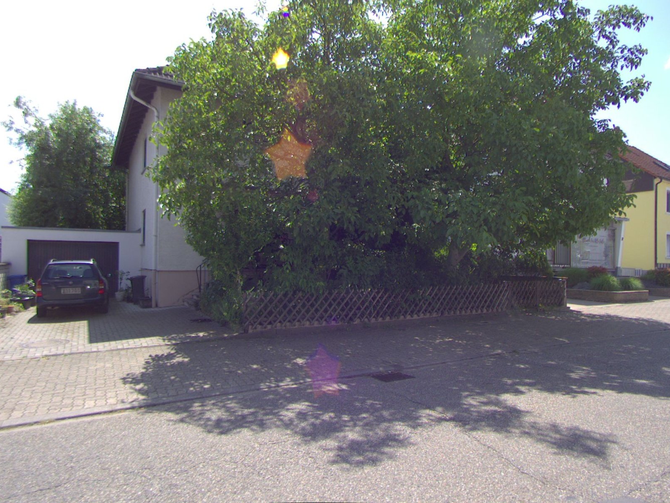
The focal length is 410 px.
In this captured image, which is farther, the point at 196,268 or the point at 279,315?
the point at 196,268

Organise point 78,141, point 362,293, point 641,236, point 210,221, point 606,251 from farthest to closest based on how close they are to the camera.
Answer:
point 641,236, point 606,251, point 78,141, point 362,293, point 210,221

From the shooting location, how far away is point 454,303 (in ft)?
37.6

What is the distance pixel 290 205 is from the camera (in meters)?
8.05

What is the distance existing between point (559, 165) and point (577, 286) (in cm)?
1063

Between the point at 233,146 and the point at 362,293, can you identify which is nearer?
the point at 233,146

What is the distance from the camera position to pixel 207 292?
32.3 feet

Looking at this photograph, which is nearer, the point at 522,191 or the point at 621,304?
the point at 522,191

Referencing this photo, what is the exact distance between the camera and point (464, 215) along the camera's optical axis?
8.86m

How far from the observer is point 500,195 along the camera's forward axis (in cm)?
891

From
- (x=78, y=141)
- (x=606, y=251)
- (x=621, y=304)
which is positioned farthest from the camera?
(x=606, y=251)

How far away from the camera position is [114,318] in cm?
898

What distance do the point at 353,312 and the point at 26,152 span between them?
1665cm

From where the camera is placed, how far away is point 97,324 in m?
8.24

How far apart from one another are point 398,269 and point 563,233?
14.0 ft

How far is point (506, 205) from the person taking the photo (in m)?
9.69

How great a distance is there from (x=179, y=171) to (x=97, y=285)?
16.2ft

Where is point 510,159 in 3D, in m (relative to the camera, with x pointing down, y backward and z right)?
(-2.07, -9.80, 4.10)

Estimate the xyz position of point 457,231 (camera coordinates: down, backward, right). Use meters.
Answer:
(-0.40, -8.77, 2.57)

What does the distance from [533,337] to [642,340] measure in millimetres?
2048

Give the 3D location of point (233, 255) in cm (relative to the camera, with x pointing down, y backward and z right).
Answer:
(9, -872, -217)

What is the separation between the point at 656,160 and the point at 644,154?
139cm

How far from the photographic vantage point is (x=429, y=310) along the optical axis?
36.0 feet
